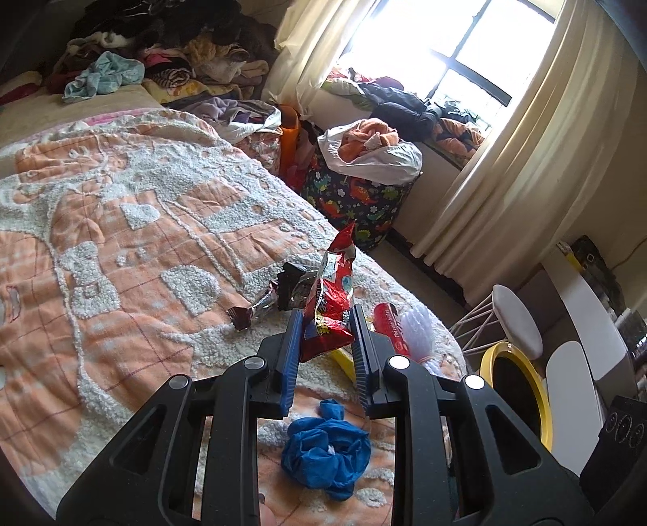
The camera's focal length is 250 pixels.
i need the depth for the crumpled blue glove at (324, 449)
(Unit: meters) Around 0.14 m
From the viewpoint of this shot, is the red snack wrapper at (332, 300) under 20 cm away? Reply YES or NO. YES
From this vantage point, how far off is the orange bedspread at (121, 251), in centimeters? Around 19 cm
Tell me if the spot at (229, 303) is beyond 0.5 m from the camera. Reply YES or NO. NO
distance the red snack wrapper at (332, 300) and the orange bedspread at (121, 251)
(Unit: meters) Around 0.22 m
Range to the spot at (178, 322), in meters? Around 0.18 m
